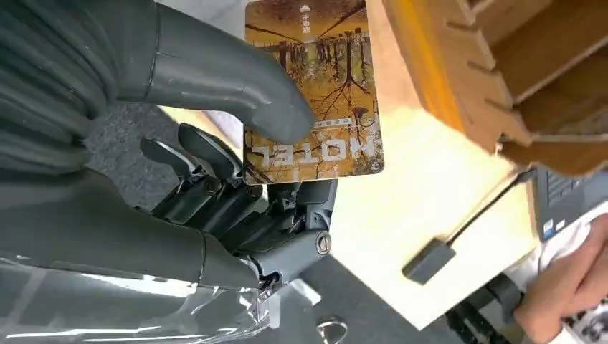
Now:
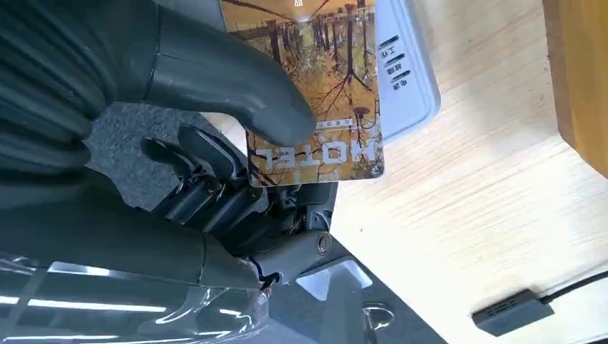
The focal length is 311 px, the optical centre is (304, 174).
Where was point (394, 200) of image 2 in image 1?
hidden
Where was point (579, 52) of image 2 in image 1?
[413, 48]
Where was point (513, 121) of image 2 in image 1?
[390, 100]
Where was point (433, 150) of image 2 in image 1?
hidden
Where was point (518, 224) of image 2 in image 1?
[413, 181]
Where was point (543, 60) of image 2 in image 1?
[397, 56]
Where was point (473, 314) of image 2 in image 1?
[403, 270]
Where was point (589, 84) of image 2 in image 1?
[423, 67]
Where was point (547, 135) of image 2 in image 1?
[414, 107]
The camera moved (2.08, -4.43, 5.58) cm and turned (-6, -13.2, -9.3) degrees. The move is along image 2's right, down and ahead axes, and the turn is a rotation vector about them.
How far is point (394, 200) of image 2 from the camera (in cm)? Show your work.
In image 1: hidden, so can't triangulate
Estimated depth: about 23.3 cm
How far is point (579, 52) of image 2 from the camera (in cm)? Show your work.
In image 1: (413, 48)
Lens distortion: small
Corrected for the turn = (413, 48) rotated by (6, 13.2, 9.3) degrees = (537, 18)
Parallax in x = 537 - 579 = -42 px
Pixels from centre = 537 - 304 = 233 px
Depth = (focal length * move right - pixels from centre * move ahead) / parallax = (311 * 2.08 - 233 * 5.58) / (-42) = (646.88 - 1300.14) / (-42) = -653.26 / (-42) = 15.6 cm
